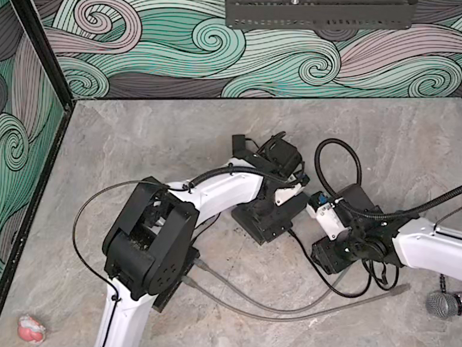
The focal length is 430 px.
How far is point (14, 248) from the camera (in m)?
1.003
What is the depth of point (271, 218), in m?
0.895
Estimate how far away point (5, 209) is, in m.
0.985
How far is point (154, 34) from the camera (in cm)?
113.8
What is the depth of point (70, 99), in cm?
127.1
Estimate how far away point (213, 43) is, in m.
1.160
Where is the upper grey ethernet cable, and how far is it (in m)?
(240, 291), 0.886 m
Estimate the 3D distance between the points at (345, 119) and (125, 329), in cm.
81.7
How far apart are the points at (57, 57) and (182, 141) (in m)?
0.415
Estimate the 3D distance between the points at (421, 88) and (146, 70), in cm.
80.3
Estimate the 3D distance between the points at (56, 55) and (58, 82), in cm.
8.0
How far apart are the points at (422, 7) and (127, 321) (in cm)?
95.1
